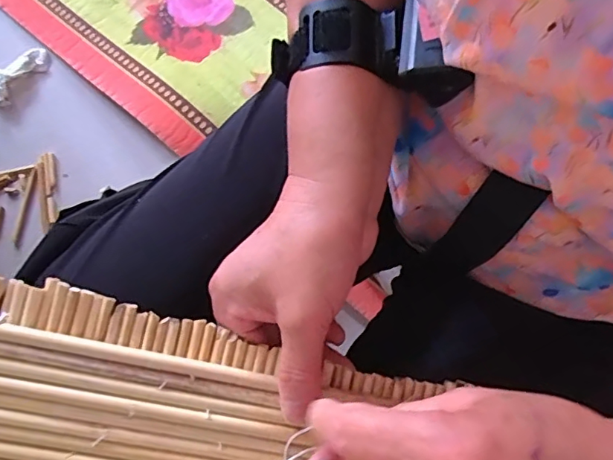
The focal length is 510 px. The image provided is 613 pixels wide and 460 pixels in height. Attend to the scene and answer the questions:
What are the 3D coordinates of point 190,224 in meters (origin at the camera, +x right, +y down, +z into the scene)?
(-0.067, -0.003, 0.301)

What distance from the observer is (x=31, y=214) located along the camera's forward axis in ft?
2.277

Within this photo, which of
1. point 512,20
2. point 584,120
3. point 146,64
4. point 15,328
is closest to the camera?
point 512,20

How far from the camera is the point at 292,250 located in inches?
9.44

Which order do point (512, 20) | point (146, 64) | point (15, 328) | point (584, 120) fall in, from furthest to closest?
point (146, 64), point (15, 328), point (584, 120), point (512, 20)

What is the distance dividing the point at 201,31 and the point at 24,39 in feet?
0.901

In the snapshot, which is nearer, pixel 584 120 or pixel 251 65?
pixel 584 120

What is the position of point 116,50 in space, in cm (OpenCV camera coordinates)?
(-26.9, -25.4, 73.7)

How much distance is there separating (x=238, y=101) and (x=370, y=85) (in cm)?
48.3

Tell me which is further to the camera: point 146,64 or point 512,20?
point 146,64

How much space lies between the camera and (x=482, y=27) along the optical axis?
203mm

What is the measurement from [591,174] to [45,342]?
10.64 inches

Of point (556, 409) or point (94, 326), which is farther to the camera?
point (94, 326)

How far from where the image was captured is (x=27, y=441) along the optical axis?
0.800ft

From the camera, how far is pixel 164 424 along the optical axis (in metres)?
0.251

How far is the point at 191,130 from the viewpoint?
70.2 cm

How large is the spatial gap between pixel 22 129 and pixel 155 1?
0.871 ft

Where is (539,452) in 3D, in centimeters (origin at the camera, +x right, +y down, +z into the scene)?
(8.3, 7.9, 17.7)

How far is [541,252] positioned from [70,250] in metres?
0.276

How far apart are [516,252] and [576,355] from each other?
92 millimetres

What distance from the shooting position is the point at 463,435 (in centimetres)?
17.7

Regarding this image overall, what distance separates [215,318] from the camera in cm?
27.0

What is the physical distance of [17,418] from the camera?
0.801 ft
